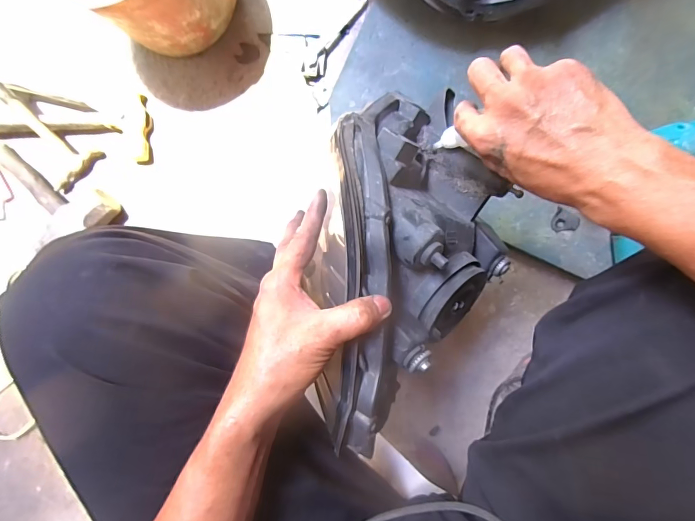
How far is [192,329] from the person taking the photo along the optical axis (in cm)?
26.8

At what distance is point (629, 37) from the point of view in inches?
21.92

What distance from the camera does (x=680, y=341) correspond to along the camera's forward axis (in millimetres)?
252

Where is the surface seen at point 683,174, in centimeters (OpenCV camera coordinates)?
(19.1, -4.9, 21.8)

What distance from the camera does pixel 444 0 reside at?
1.657 ft

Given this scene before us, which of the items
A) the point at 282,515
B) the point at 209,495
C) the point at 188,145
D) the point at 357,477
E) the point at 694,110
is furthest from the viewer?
the point at 188,145

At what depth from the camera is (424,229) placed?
30.4cm

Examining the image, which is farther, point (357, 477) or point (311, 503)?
point (357, 477)

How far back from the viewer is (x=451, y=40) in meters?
0.59

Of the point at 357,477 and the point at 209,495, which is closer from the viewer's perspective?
the point at 209,495

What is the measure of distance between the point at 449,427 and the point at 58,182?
0.83 m

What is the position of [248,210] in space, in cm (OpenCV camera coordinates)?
(-18.4, -9.4, 71.2)

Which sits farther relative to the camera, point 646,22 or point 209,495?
point 646,22

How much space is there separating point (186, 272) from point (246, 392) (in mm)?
92

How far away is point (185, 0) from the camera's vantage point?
1.789 ft

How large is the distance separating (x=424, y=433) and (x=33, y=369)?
1.865ft

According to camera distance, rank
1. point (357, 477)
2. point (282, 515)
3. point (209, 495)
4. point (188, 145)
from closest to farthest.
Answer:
point (209, 495) < point (282, 515) < point (357, 477) < point (188, 145)

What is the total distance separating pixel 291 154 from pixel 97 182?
372 millimetres

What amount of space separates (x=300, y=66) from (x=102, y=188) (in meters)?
0.41

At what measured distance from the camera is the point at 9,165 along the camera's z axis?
2.311 feet

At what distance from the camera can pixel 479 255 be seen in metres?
0.41

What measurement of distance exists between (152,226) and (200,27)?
1.145 feet

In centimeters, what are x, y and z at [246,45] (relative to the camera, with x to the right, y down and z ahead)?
(-17.4, -37.0, 66.0)
